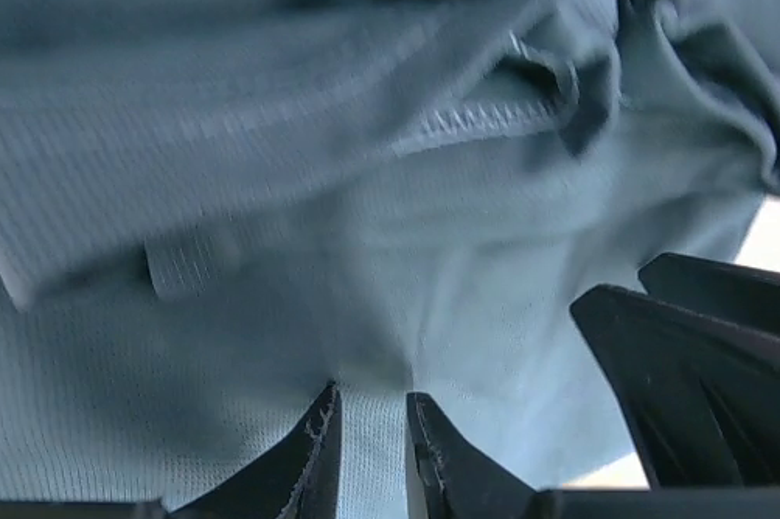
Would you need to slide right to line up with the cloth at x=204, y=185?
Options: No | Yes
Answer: No
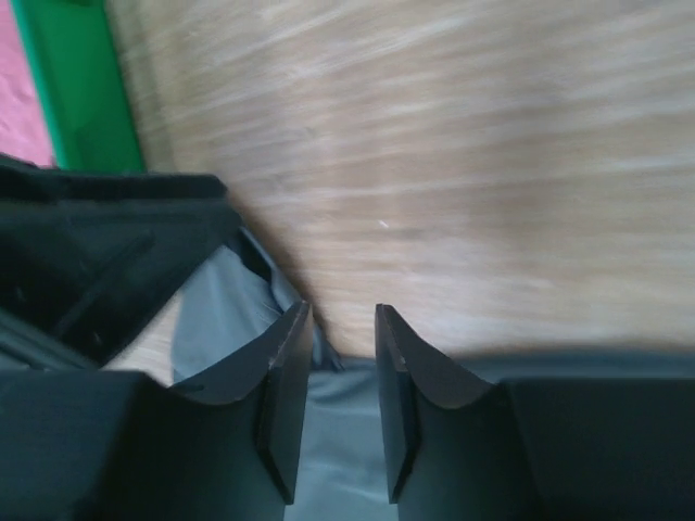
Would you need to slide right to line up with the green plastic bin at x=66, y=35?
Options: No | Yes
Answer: No
